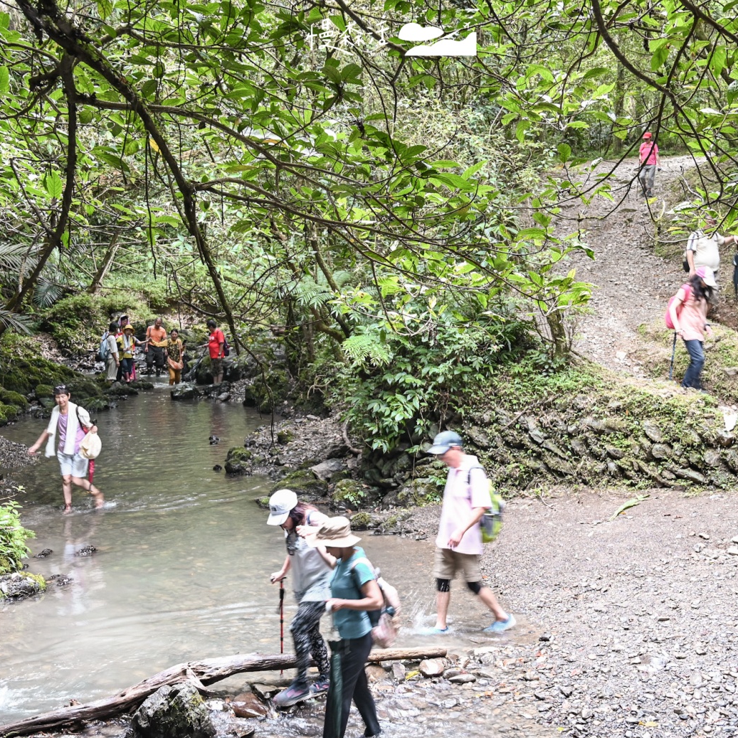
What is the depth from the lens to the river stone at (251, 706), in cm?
580.1
